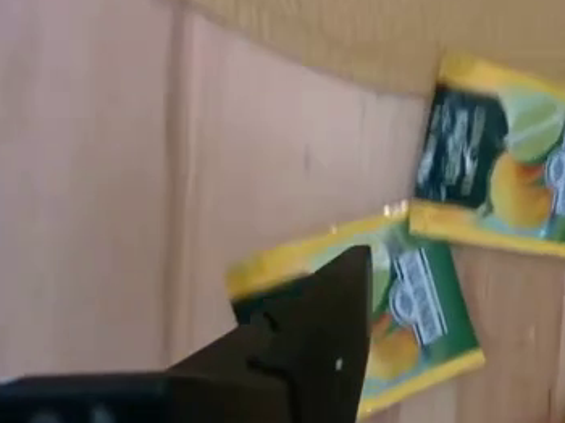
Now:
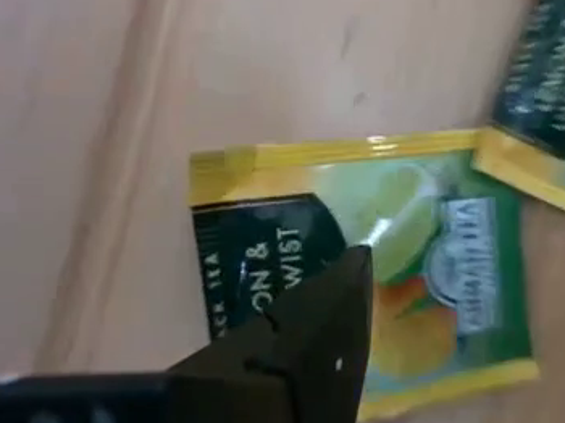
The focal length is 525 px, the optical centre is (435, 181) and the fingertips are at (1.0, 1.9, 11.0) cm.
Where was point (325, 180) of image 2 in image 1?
[310, 260]
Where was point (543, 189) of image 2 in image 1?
[464, 234]
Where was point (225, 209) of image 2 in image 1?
[250, 295]
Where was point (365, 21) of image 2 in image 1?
[315, 150]
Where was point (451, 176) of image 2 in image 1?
[396, 241]
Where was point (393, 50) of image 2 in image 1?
[338, 165]
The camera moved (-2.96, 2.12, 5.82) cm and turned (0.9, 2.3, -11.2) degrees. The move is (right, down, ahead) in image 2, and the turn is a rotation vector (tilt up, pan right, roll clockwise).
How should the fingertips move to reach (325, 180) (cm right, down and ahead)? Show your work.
Same point in image 1: (310, 260)
Lens distortion: small
Corrected for the turn = (310, 260) rotated by (-0.9, -2.3, 11.2) degrees = (273, 241)
Shift in y = 241 - 180 = 61 px
Pixels from centre = 241 - 181 = 60 px
Depth = (focal length · move down - pixels from centre · move ahead) / shift = (525 · 2.12 - 60 · 5.82) / 61 = (1113 - 349.2) / 61 = 763.8 / 61 = 12.5 cm
Right of the camera = (x - centre x) · depth / focal length = (325 - 435) · 12.5 / 525 = -2.6 cm
Down from the camera = (y - centre y) · depth / focal length = (180 - 181) · 12.5 / 525 = 0.0 cm
Offset = (right, down, depth) - fingertips = (-2.6, 0.0, 12.5) - (1.0, 1.9, 11.0) = (-3.6, -1.9, 1.5) cm
If I closed now, would that point be between the fingertips? no
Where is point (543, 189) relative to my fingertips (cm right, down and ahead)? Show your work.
Same point in image 1: (464, 234)
Lens distortion: small
Corrected for the turn = (464, 234) rotated by (-0.9, -2.3, 11.2) degrees = (431, 245)
Shift in x = 431 - 543 = -112 px
Pixels from centre = 431 - 435 = -4 px
Depth = (focal length · move right - pixels from centre · move ahead) / shift = (525 · (-2.96) - (-4) · 5.82) / (-112) = (-1554 - (-23.28)) / (-112) = -1530.72 / (-112) = 13.7 cm
Right of the camera = (x - centre x) · depth / focal length = (543 - 435) · 13.7 / 525 = 2.8 cm
Down from the camera = (y - centre y) · depth / focal length = (189 - 181) · 13.7 / 525 = 0.2 cm
Offset = (right, down, depth) - fingertips = (2.8, 0.2, 13.7) - (1.0, 1.9, 11.0) = (1.8, -1.7, 2.7) cm
If I closed now, would that point be between the fingertips? no
